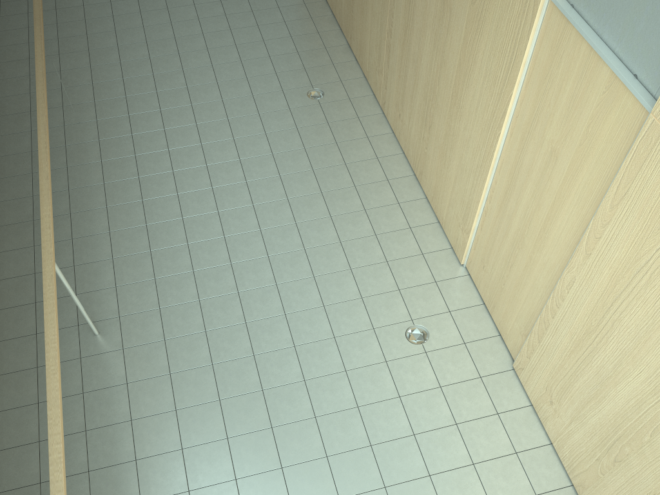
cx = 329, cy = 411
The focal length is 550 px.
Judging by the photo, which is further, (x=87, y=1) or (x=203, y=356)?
(x=87, y=1)

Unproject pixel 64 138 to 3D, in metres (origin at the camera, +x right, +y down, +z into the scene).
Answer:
(-2.64, -2.70, 5.43)

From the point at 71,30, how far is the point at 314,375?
5.49 metres

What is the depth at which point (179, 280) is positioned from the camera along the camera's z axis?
15.0 ft

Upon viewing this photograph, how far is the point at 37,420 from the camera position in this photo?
3959 millimetres

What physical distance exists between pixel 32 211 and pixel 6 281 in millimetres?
826

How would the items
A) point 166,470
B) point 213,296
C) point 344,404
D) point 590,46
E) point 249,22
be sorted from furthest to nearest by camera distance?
point 249,22, point 213,296, point 344,404, point 166,470, point 590,46

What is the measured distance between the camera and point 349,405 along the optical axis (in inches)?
158

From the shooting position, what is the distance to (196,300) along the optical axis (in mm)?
4479

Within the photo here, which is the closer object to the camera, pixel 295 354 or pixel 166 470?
pixel 166 470

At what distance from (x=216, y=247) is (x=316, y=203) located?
1018 mm

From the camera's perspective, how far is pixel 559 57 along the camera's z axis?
291 cm

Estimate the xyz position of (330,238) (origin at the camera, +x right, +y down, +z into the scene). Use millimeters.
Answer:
(3, -1515, 4806)

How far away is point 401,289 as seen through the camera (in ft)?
14.9

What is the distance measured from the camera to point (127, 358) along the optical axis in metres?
4.21

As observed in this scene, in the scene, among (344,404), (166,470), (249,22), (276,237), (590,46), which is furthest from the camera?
(249,22)

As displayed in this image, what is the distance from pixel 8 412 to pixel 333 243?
9.53 ft

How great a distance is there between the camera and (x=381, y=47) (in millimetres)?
5267

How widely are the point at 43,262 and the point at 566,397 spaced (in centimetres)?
350

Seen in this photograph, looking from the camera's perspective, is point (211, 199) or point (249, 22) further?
point (249, 22)

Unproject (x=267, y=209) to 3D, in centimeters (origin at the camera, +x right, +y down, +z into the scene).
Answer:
(-57, -183, 497)

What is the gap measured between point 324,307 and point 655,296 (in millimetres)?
2455

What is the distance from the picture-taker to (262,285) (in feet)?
15.0
